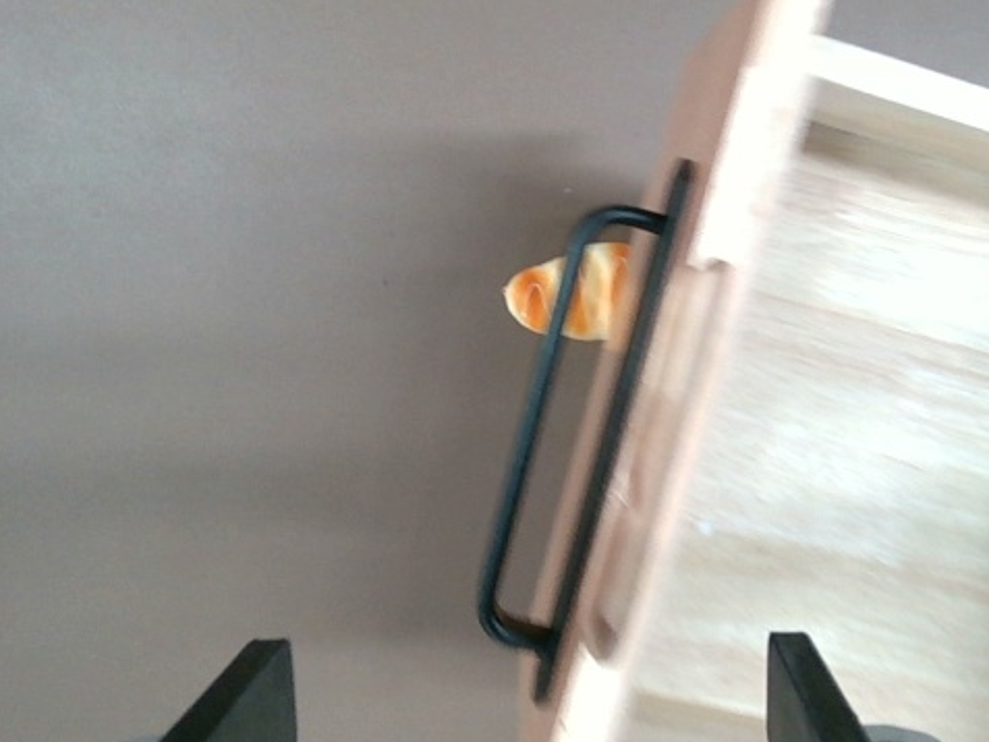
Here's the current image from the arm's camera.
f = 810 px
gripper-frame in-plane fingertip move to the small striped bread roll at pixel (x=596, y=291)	right: 2.1 centimetres, up: 3.4 centimetres
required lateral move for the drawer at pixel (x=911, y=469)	right
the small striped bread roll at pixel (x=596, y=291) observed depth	50.8 centimetres
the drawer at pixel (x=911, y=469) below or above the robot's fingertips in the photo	above
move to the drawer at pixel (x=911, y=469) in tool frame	right: 16.3 centimetres, down: 3.4 centimetres, forward: 19.9 centimetres
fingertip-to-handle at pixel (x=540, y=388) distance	14.6 centimetres
